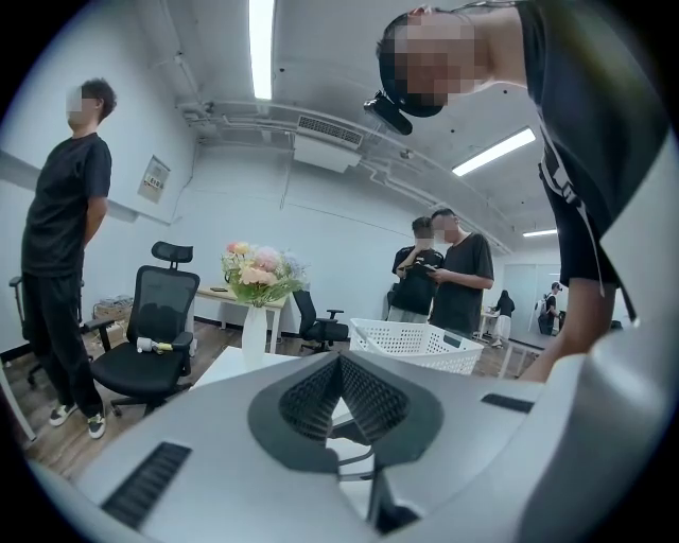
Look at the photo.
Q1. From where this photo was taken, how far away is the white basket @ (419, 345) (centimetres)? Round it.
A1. 57

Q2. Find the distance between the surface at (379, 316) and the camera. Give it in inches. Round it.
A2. 113

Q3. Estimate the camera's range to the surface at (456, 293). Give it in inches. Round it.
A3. 35

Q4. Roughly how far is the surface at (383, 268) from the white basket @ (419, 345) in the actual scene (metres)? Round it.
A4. 2.40

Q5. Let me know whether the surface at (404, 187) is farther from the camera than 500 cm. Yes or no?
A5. no

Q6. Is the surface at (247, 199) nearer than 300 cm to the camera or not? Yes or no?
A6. yes

